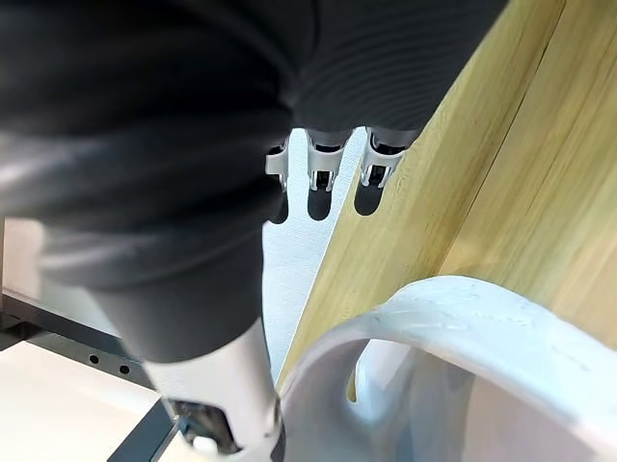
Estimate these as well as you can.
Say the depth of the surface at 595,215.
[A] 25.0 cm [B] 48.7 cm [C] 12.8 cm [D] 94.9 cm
[C]
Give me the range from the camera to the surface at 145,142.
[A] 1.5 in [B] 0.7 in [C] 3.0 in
[A]
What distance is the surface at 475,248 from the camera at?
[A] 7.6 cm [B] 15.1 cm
[B]
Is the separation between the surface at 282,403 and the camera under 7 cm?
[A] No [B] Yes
[A]
